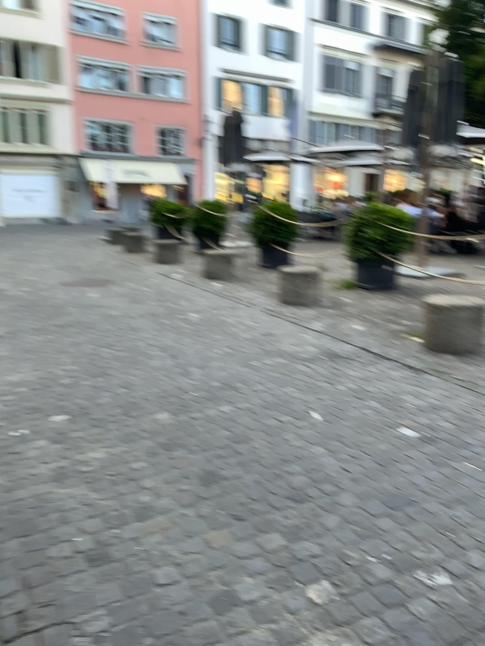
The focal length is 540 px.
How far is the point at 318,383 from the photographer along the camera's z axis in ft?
12.3

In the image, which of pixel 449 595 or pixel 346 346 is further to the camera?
pixel 346 346

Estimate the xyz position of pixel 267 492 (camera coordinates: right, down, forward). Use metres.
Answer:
(0.12, 0.78, 2.38)

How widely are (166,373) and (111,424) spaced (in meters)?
0.90

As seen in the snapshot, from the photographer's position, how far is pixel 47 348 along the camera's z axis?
4605 mm

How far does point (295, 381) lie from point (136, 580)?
7.03 ft

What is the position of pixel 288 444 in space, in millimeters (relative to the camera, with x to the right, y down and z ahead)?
(244, 673, 2832)

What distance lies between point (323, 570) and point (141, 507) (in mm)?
814

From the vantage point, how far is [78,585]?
1831 mm

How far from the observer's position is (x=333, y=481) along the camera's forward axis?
8.03ft

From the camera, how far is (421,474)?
2.53 meters

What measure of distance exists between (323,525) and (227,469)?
1.97 ft

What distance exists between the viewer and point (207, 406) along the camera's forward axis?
3359 mm

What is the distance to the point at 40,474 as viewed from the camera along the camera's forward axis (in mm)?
2570

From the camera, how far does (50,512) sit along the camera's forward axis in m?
2.26

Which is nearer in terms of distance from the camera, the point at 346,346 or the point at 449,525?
the point at 449,525

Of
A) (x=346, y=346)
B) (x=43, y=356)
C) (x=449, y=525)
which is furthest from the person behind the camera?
(x=346, y=346)

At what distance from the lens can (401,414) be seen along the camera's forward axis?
10.7 ft

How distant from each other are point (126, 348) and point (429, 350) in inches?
103

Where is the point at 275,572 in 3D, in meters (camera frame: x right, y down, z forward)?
(0.12, 0.89, 1.87)

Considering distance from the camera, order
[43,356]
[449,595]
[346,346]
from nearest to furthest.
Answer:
[449,595] → [43,356] → [346,346]

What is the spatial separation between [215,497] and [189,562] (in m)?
0.43
